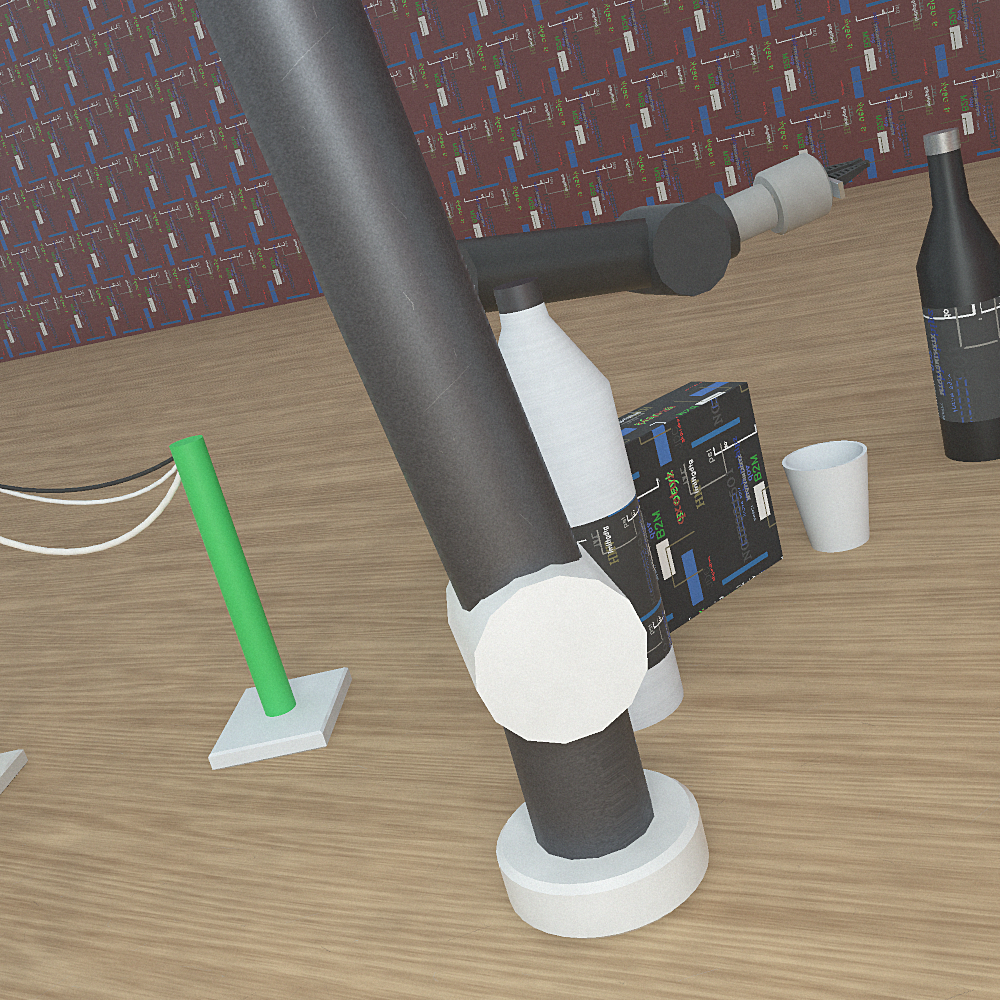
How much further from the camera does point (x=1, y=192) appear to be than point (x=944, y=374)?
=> 359.9 centimetres
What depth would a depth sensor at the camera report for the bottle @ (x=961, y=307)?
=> 107.7 centimetres
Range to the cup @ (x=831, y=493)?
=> 99.0 centimetres
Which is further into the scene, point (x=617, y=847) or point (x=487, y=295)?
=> point (x=487, y=295)
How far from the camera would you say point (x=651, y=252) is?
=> 123.6 centimetres
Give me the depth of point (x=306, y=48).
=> 51.0 centimetres
